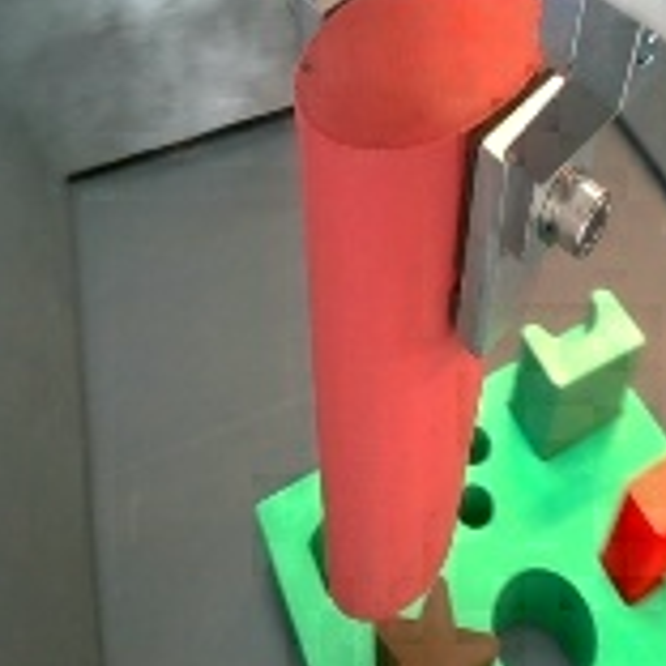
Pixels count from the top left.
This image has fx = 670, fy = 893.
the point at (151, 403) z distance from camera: 48.5 cm
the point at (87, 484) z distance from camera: 45.3 cm
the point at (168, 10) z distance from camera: 62.6 cm
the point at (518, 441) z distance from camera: 38.7 cm
